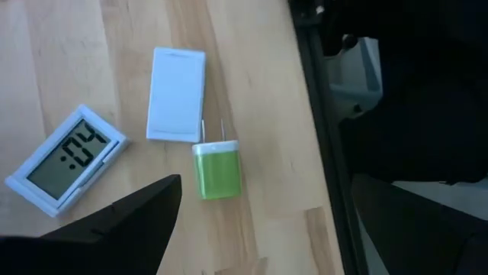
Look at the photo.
The green plug has a width of 2.7 centimetres.
Looking through the camera, the green plug is about 14.7 centimetres away.
